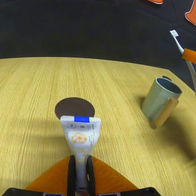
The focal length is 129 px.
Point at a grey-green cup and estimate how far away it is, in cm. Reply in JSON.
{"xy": [159, 98], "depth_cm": 24.7}
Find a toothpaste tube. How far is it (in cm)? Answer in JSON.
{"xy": [80, 137], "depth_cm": 14.0}
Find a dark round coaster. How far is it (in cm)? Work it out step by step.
Location: (74, 108)
Opposite edges: (54, 108), (93, 106)
Size in pixels = sqrt((93 - 54)^2 + (108 - 106)^2) = 39 px
Physical size ≈ 8.8 cm
Distance = focal length * physical size / size in pixels = 129 * 8.8 / 39 = 29.1 cm
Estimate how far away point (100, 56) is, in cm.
56.5
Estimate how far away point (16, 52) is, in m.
0.494
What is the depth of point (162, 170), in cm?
17.5
